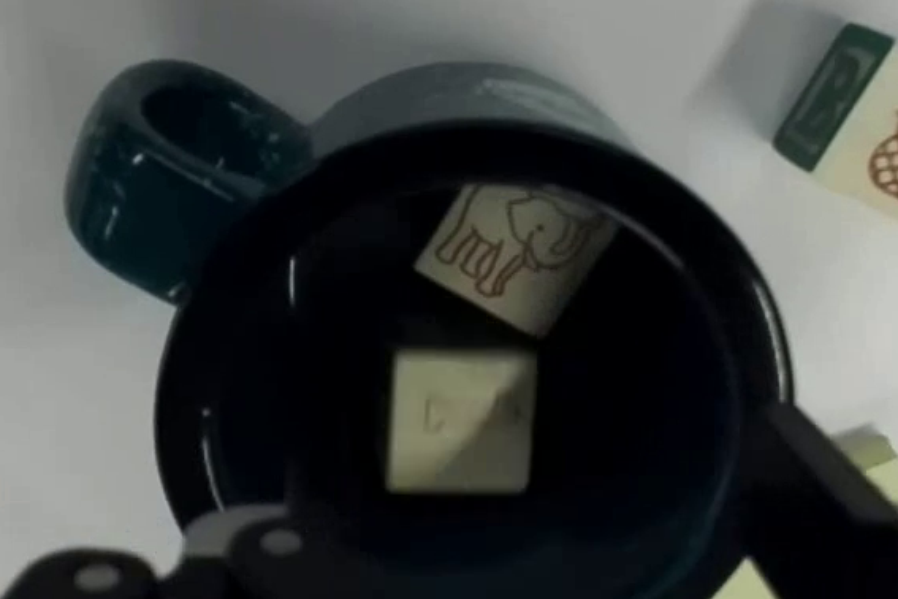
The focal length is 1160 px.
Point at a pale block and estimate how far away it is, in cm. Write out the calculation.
Pixel: (520, 241)
Endpoints: (452, 206), (579, 285)
Span in pixels = √((579 − 452)² + (285 − 206)²) = 150 px
Actual span ≈ 3.0 cm
Distance from the camera = focal length × actual span ÷ span in pixels = 1160 × 3.0 ÷ 150 = 23.2 cm
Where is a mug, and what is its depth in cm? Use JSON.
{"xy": [260, 213], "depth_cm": 17.9}
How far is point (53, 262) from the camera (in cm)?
28.3
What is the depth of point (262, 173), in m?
0.239
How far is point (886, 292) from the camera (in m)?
0.271
